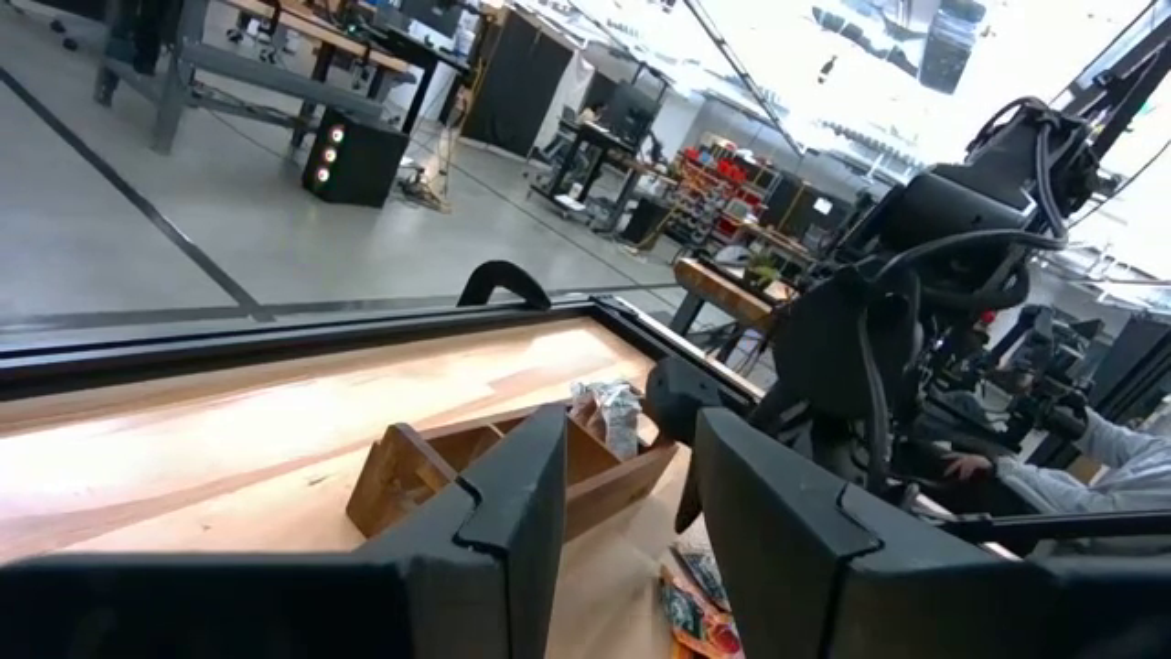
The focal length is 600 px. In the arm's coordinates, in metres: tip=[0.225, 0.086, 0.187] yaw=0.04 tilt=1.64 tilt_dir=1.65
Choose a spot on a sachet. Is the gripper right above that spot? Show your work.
Sachet: pixel (604, 412)
Where the gripper would land: below the image
Gap right in the image ≈ 0.058 m
Gap up in the image ≈ 0.309 m
Image right, in the arm's axes = (cos(yaw), sin(yaw)) = (cos(0.04), sin(0.04)) = (0.999, 0.040)
Image up, in the arm's axes = (-sin(yaw), cos(yaw)) = (-0.040, 0.999)
Move = gap right × image right + gap up × image up = 0.058 × (0.999, 0.040) + 0.309 × (-0.040, 0.999) = (0.046, 0.311) m
New position = tip + move = (0.225, 0.086) + (0.046, 0.311) = (0.271, 0.397) m
Length of the move = √(0.046² + 0.311²) = 0.314 m
Lined up (within 0.02 m)? 0.314 ≥ 0.02, so no
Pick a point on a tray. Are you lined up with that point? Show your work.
Tray: pixel (613, 491)
Where the gripper would land: below the image
Gap right in the image ≈ 0.090 m
Gap up in the image ≈ 0.290 m
Image right, in the arm's axes = (cos(yaw), sin(yaw)) = (cos(0.04), sin(0.04)) = (0.999, 0.040)
Image up, in the arm's axes = (-sin(yaw), cos(yaw)) = (-0.040, 0.999)
Move = gap right × image right + gap up × image up = 0.090 × (0.999, 0.040) + 0.290 × (-0.040, 0.999) = (0.078, 0.293) m
New position = tip + move = (0.225, 0.086) + (0.078, 0.293) = (0.303, 0.379) m
Length of the move = √(0.078² + 0.293²) = 0.303 m
Lined up (within 0.02 m)? 0.303 ≥ 0.02, so no
